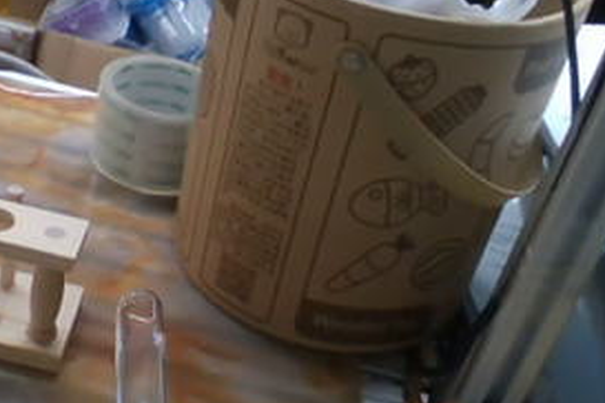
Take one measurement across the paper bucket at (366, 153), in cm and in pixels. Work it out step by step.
Physical size ~ 19.4 cm
Edge pixels: (202, 88), (540, 150)
Apparent size = sqrt((540 - 202)**2 + (150 - 88)**2) = 344 px
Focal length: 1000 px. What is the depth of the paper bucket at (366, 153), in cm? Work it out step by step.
Distance from the camera = focal length * physical size / apparent size = 1000 * 19.4 / 344 = 56.4 cm
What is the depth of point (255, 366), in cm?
58.7
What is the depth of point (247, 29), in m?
0.525
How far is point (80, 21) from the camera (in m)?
1.949
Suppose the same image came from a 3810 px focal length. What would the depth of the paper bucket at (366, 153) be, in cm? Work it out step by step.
Distance from the camera = focal length * physical size / apparent size = 3810 * 19.4 / 344 = 214.9 cm
